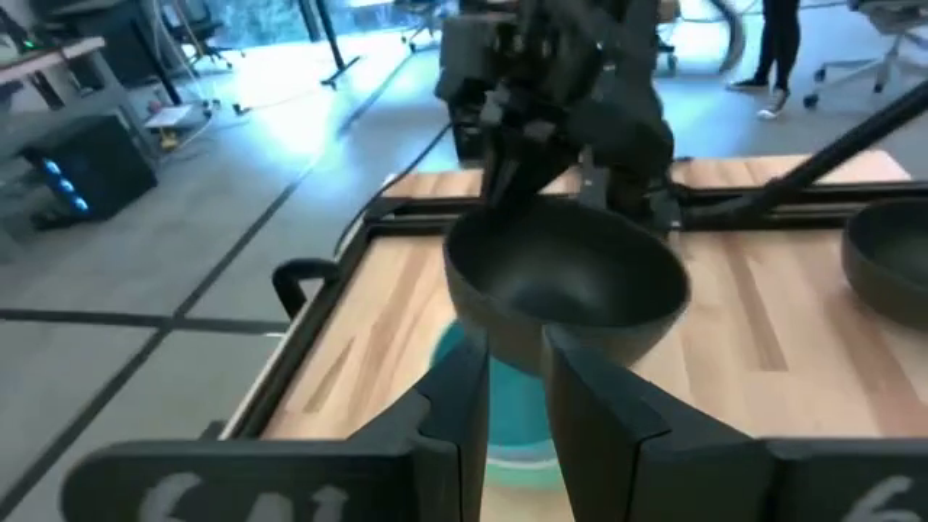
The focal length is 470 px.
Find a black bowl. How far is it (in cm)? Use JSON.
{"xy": [558, 266], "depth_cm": 34.6}
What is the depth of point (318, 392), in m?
0.493
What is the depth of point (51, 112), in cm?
301.2
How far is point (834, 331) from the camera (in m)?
0.449
